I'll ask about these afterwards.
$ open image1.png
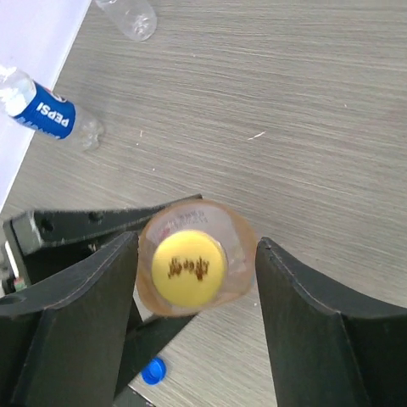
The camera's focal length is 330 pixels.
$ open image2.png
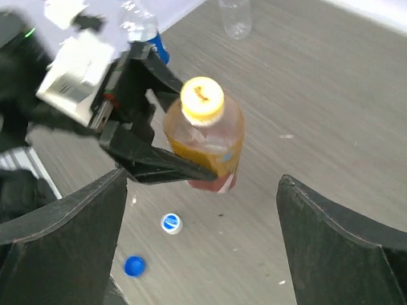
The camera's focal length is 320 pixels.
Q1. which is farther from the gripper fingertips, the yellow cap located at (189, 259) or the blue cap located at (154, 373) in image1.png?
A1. blue cap

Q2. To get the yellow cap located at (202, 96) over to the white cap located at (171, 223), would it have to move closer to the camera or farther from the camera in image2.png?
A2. farther

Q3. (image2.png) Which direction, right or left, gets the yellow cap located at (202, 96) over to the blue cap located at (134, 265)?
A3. left

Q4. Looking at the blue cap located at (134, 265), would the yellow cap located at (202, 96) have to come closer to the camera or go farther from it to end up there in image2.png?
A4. farther

